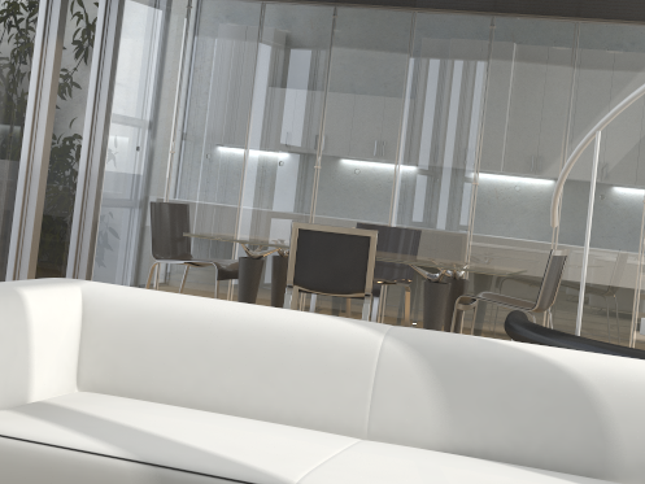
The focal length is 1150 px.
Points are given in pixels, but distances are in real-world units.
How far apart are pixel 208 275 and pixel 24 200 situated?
5.38ft

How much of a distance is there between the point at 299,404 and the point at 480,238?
220 inches

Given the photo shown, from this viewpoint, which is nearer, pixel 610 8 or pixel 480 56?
pixel 610 8

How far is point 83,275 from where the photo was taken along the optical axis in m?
10.2

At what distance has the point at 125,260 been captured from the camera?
33.2ft

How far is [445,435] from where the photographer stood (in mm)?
3532

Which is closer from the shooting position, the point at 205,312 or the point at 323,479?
the point at 323,479

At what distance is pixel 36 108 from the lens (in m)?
9.30

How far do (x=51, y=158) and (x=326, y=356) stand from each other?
6.47 meters

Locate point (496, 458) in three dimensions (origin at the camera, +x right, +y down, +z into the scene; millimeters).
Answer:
(523, 648, 3492)

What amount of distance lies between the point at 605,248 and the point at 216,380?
222 inches

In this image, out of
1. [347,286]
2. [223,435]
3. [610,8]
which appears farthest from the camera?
[610,8]

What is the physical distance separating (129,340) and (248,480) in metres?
1.01

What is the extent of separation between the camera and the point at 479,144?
9093 millimetres

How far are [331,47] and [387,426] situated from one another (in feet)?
20.6

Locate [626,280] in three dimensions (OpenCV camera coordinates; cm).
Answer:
(232, 30, 874)

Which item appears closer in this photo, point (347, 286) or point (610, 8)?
point (347, 286)

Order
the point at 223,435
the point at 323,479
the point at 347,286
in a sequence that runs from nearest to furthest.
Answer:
the point at 323,479
the point at 223,435
the point at 347,286

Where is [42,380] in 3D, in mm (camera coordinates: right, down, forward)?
(-885, 436, 3729)

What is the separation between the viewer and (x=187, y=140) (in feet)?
32.5

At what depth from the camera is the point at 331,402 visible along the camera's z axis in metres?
3.65

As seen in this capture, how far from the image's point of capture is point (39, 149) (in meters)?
9.31

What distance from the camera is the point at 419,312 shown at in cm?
928
